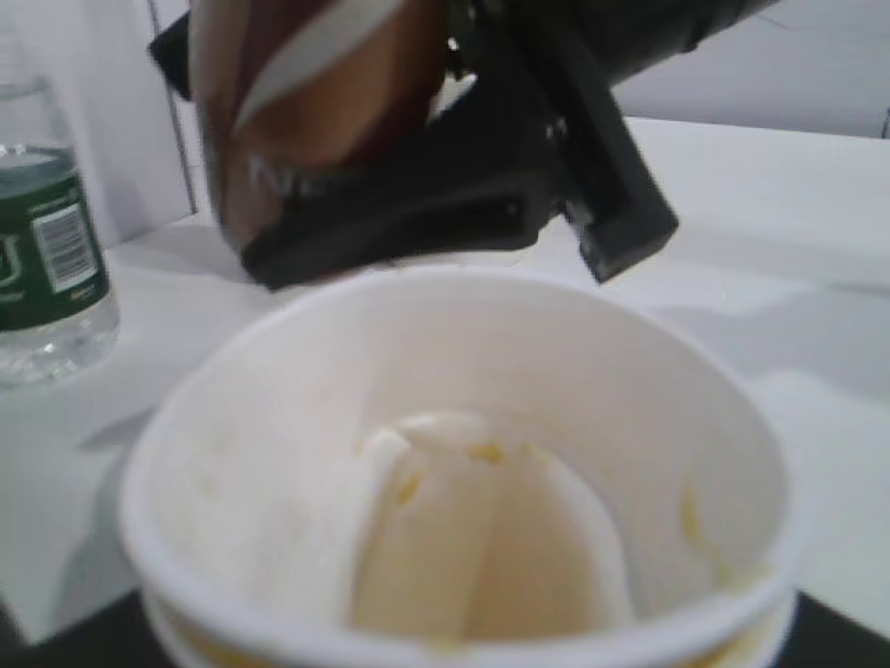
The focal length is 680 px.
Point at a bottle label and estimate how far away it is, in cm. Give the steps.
Position in the image: (53, 277)
Edges: (22, 193), (58, 319)
Size in the image = sqrt((58 - 22)^2 + (319 - 193)^2) = 131 px
Actual size ≈ 4.9 cm
Depth = focal length * actual size / size in the image = 680 * 4.9 / 131 = 25.4 cm
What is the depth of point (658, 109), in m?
0.663
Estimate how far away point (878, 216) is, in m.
0.424
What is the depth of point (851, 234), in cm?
40.4
